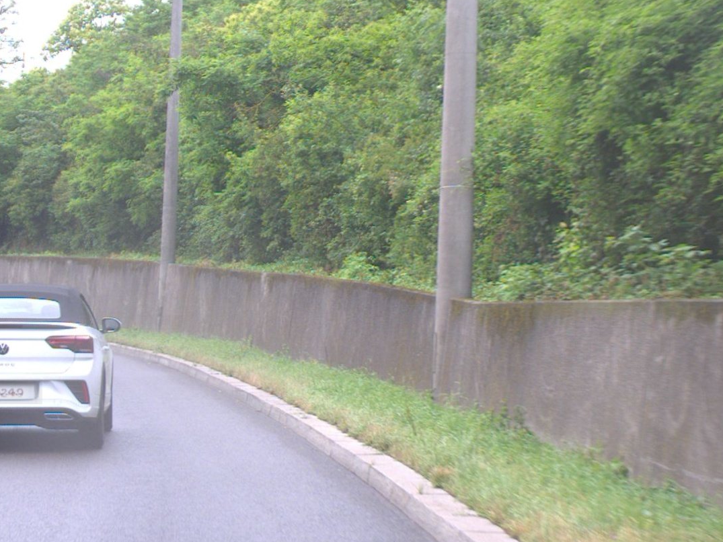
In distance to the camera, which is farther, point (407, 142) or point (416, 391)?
point (407, 142)

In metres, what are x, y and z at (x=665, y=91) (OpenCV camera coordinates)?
(2.31, -1.36, 17.71)

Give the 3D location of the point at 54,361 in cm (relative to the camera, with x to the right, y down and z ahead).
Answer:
(-266, 78, 1989)

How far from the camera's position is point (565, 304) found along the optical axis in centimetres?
1914

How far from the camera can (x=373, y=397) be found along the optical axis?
2544 cm

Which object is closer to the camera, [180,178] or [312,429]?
[312,429]

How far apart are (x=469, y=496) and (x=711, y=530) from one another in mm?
3123

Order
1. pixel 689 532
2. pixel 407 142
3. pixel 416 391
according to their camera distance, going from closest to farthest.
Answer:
pixel 689 532 → pixel 416 391 → pixel 407 142

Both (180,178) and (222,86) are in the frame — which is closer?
(222,86)

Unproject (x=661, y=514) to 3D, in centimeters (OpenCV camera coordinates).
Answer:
(162, 131, 1253)

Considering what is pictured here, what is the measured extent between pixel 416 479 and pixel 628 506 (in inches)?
143

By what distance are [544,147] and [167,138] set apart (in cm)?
4231

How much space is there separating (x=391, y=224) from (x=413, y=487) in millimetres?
22773

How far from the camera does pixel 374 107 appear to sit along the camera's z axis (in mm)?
41675

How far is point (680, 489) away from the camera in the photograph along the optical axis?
46.7 ft

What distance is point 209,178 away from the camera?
6325 cm

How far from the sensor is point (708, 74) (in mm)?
17694

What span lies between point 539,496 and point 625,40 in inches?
285

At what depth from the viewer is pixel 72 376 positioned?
781 inches

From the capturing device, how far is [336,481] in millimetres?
17675

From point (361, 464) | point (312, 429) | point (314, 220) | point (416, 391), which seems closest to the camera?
point (361, 464)

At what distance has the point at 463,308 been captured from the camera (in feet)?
80.0

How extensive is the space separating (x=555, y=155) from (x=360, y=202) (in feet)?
53.6
